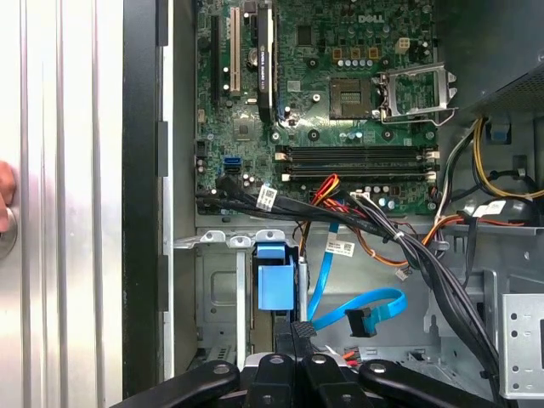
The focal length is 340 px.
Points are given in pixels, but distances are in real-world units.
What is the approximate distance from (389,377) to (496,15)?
0.959 feet

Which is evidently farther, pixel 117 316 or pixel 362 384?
pixel 117 316

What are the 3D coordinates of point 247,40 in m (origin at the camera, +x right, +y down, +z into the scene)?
(-0.023, -0.172, 0.344)

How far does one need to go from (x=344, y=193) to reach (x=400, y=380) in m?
0.211

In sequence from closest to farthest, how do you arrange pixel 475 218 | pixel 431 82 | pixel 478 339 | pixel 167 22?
1. pixel 167 22
2. pixel 478 339
3. pixel 475 218
4. pixel 431 82

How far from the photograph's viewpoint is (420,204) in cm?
34.1

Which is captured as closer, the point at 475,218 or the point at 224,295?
the point at 475,218

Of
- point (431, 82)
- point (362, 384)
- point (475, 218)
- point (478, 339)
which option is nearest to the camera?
point (362, 384)

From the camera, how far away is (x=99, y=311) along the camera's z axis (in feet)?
1.184

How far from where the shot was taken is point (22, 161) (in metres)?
0.365

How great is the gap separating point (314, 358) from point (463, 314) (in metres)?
0.169

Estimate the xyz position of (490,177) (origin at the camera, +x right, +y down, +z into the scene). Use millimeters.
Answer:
(229, -32, 347)

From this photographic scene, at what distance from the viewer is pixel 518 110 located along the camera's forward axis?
1.007 ft

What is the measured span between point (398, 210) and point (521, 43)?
0.166 meters

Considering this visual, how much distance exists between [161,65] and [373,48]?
0.235 m

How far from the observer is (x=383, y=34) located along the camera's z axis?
0.345 metres

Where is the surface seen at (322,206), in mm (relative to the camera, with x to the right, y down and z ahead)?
(46, -1, 297)

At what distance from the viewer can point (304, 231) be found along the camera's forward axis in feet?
0.959

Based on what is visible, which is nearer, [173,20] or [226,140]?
[173,20]

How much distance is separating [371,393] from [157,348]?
124 mm

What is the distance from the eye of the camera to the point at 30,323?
0.361m

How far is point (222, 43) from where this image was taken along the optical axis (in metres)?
0.344

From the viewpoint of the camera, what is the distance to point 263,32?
278 millimetres
